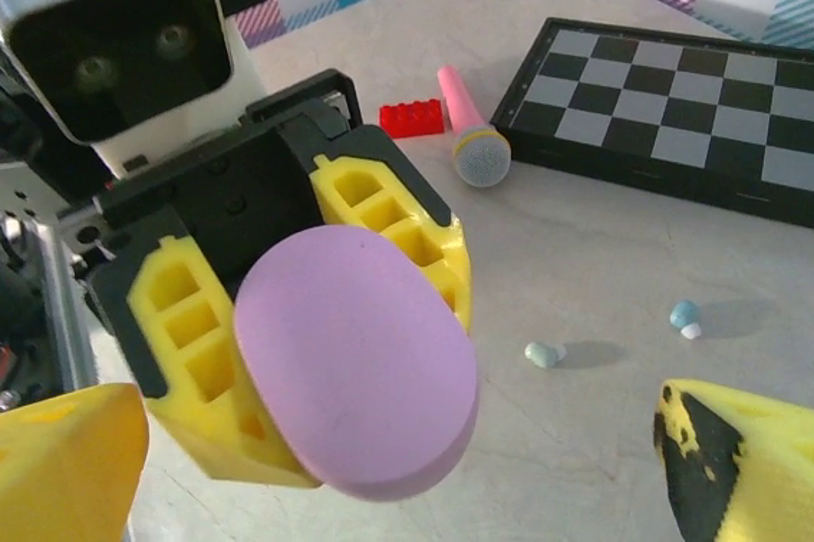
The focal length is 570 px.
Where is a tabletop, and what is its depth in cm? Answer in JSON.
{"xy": [613, 241], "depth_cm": 45.8}
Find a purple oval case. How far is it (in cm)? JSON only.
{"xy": [353, 364], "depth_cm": 10.5}
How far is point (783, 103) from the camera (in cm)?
47.2
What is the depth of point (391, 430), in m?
0.10
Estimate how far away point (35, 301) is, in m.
0.49
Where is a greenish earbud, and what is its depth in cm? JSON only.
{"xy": [543, 353], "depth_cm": 39.1}
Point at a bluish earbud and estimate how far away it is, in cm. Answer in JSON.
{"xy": [685, 316], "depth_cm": 39.3}
